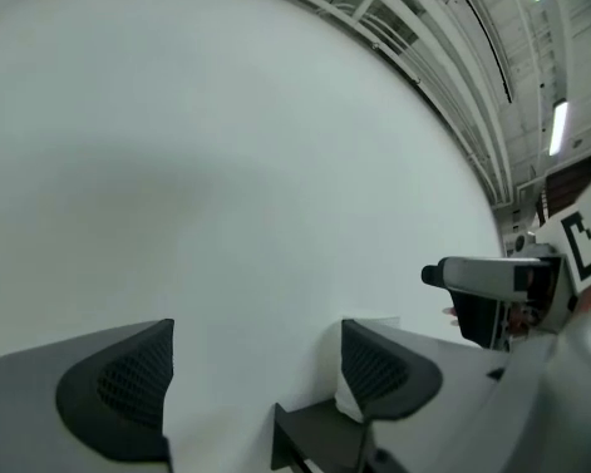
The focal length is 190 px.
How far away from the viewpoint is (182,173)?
15.1cm

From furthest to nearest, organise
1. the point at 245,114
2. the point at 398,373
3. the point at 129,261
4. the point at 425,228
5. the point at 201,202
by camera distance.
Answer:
1. the point at 425,228
2. the point at 245,114
3. the point at 201,202
4. the point at 129,261
5. the point at 398,373

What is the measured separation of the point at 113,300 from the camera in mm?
98

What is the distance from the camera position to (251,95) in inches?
8.86

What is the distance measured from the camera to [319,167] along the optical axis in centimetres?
25.6

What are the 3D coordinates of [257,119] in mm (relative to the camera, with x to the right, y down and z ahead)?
(-44, -153, 219)

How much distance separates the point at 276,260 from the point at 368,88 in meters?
0.647

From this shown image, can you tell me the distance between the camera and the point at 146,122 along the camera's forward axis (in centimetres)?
13.8

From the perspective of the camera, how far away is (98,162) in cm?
10.6

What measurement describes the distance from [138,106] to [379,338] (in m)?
0.274

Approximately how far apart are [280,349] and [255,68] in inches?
15.80

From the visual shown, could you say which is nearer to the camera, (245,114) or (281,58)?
(245,114)

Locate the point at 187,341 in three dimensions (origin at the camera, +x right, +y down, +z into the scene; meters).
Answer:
(-0.082, 0.085, 0.123)

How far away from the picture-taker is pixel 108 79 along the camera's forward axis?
115mm

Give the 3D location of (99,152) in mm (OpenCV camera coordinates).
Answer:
(-175, -78, 107)

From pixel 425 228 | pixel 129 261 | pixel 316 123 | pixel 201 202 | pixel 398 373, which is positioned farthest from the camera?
pixel 425 228

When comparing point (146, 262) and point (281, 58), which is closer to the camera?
point (146, 262)

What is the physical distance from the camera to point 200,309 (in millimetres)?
135

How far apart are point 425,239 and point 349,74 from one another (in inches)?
19.82

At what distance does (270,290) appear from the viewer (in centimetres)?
17.4

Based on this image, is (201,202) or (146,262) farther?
(201,202)

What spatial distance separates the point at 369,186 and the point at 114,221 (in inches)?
13.71

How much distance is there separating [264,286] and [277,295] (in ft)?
0.055
